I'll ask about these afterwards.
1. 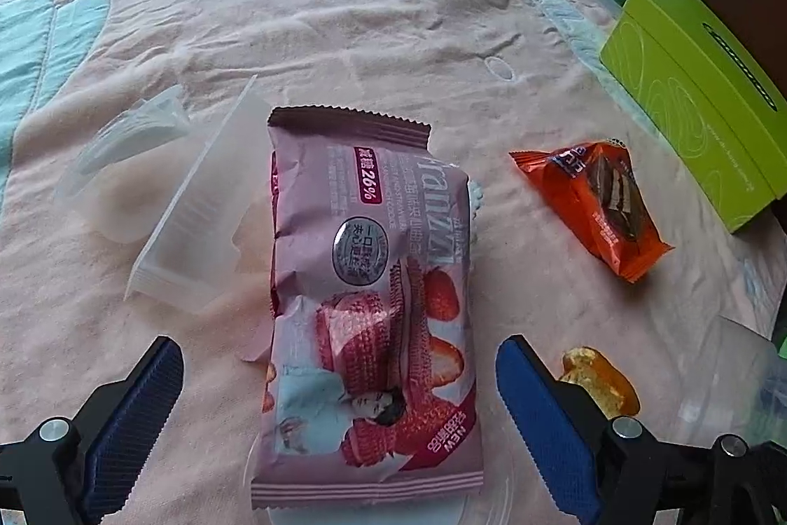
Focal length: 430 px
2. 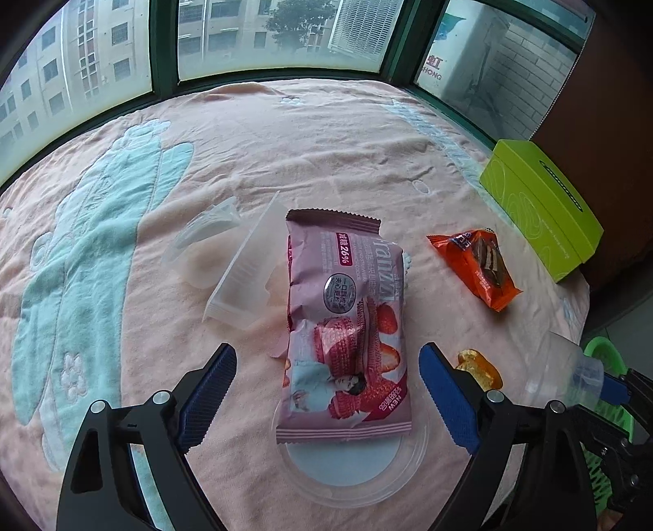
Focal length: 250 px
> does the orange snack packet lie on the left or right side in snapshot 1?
right
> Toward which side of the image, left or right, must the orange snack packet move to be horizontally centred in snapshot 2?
left
